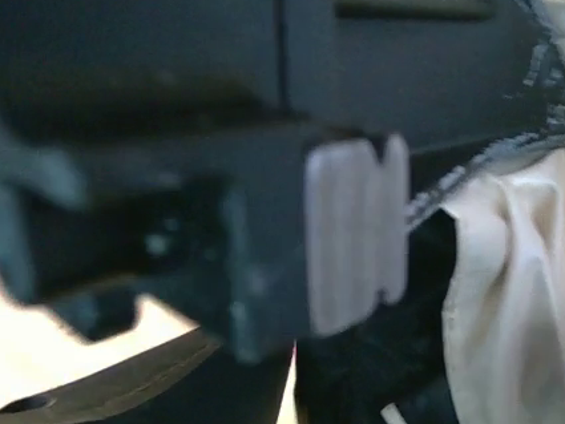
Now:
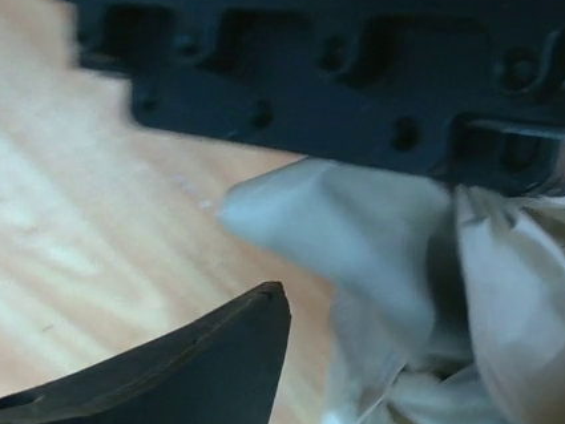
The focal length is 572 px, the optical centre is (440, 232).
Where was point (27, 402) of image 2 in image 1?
on the gripper
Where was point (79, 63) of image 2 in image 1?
moved
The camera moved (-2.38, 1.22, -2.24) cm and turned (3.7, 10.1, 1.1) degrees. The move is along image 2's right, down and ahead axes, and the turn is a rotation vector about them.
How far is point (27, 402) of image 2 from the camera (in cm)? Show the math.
Same point in image 1: it moves with the camera, so can't triangulate
Depth by eye ≈ 7.5 cm
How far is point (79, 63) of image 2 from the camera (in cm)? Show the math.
Same point in image 1: it moved, so can't triangulate
Depth by eye ≈ 7.8 cm
